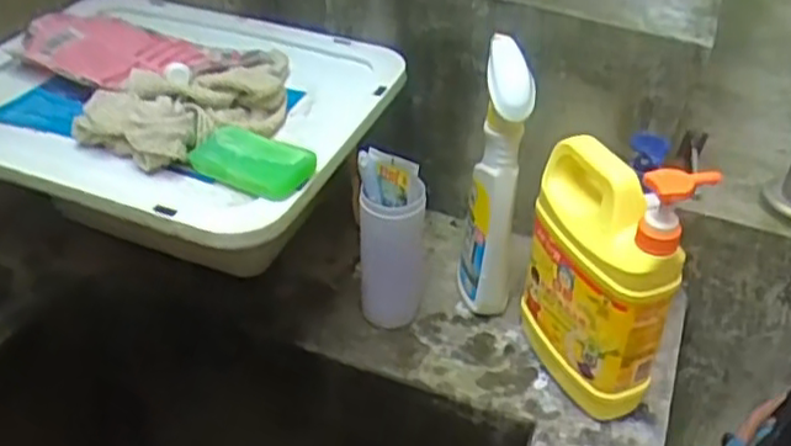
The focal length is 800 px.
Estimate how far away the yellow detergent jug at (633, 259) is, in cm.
68.0
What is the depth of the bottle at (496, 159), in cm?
75.5
